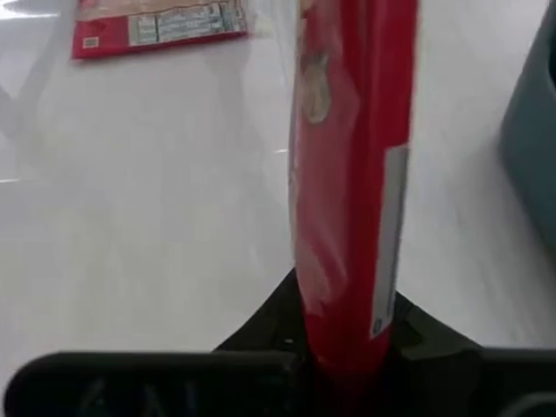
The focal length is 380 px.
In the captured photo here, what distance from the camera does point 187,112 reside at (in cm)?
29.6

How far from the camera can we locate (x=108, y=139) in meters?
0.28

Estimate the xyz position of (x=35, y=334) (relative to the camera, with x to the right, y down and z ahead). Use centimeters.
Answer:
(-13.7, 7.1, 21.1)

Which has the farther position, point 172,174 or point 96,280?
point 172,174

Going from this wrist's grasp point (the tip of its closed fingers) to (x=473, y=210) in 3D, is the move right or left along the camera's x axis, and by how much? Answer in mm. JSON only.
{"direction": "right", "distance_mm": 115}

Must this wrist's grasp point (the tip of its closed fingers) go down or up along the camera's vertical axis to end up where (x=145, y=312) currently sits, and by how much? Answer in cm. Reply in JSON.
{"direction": "down", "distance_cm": 4.1}

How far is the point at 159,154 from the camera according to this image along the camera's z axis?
0.28 m

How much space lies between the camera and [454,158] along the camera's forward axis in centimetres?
26.3

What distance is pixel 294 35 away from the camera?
13.42 inches

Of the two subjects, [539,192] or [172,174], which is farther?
[172,174]

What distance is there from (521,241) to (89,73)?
35.5 centimetres

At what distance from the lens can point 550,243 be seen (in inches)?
8.74

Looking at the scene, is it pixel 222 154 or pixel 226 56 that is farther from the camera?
pixel 226 56

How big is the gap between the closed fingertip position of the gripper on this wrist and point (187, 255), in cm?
14.2

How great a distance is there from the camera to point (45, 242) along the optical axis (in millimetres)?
241

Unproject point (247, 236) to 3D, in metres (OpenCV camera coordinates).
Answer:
(-0.019, 0.018, 0.238)

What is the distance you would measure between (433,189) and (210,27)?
24.1 centimetres

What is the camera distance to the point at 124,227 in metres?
0.24

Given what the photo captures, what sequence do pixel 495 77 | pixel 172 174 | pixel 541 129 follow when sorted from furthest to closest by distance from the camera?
1. pixel 495 77
2. pixel 172 174
3. pixel 541 129

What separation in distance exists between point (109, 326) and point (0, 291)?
7.5 cm

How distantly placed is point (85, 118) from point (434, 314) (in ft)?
0.94

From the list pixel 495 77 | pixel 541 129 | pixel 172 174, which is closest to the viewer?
pixel 541 129

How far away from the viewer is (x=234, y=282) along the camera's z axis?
0.732 ft

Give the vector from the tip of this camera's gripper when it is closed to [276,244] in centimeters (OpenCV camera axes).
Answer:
(-1.3, 0.4, 12.5)

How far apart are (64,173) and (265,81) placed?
16.9 centimetres

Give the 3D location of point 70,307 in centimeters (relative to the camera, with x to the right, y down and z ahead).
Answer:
(-12.1, 5.8, 21.9)

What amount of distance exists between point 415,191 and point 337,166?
0.21 metres
